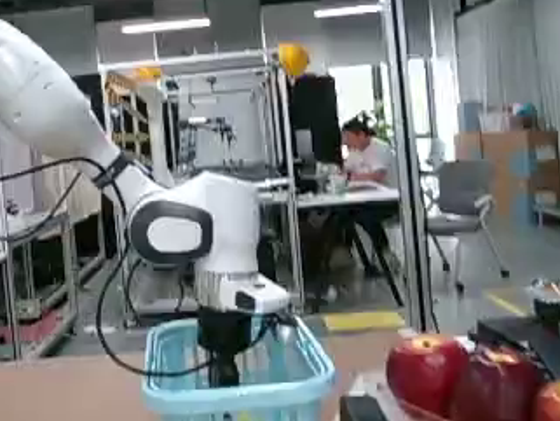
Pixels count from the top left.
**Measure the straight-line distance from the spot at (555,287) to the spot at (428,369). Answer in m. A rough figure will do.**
0.81

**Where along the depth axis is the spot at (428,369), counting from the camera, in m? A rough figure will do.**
0.64

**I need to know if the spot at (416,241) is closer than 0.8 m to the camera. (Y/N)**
N.

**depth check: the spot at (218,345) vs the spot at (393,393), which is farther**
spot at (218,345)

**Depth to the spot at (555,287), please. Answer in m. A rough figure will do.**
1.36

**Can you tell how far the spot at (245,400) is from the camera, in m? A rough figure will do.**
0.75

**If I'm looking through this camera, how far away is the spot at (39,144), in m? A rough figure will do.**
0.78

